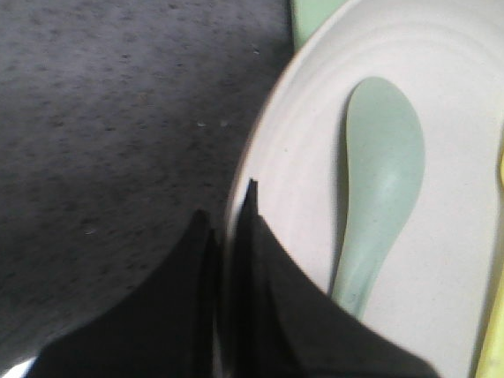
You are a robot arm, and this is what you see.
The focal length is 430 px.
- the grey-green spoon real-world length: 8.5 centimeters
